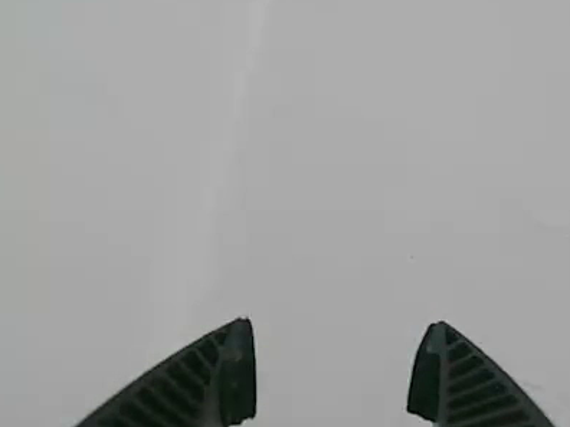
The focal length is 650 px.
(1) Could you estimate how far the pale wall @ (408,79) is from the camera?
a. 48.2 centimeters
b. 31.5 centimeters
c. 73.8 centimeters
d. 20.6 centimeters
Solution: a.
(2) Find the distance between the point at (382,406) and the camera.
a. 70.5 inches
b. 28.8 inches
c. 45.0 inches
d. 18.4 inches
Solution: d.
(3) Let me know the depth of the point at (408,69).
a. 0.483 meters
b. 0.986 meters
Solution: a.
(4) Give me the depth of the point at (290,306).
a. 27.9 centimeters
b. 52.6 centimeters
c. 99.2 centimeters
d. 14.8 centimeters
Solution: b.
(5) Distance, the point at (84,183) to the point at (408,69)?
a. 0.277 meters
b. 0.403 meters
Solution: a.
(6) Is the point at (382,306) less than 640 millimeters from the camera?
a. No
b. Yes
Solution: b.
